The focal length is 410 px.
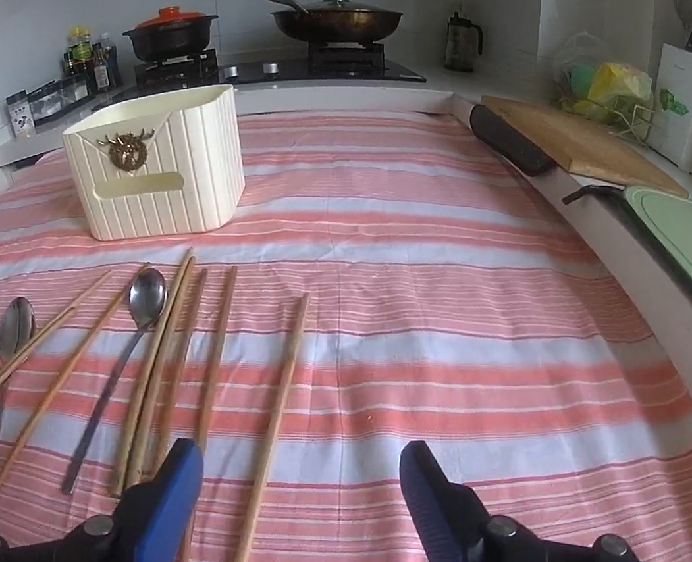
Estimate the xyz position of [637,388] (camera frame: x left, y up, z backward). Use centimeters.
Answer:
(-21.4, -6.7, -22.9)

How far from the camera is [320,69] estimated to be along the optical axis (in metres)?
0.880

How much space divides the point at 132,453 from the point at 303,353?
0.122 m

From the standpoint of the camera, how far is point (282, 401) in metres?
0.221

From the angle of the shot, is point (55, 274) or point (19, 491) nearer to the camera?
point (19, 491)

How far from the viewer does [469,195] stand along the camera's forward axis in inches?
17.68

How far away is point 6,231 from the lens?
0.403 meters

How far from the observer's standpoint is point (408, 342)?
0.864 feet

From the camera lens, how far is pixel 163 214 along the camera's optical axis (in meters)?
0.359

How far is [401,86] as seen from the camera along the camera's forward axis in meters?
0.745

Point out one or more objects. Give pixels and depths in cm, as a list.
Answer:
- pan [336,18]: 77.5 cm
- wooden board [577,146]: 42.8 cm
- black pot [172,34]: 79.6 cm
- chopsticks [274,422]: 20.8 cm

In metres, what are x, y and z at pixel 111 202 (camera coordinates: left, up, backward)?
(0.226, 0.085, -0.345)

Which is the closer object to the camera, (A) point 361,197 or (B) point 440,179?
(A) point 361,197

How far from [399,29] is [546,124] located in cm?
86.1

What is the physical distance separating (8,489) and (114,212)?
27.9cm

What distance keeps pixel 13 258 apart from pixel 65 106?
0.744m

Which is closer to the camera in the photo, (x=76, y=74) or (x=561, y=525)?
(x=561, y=525)

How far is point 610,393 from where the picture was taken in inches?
8.97
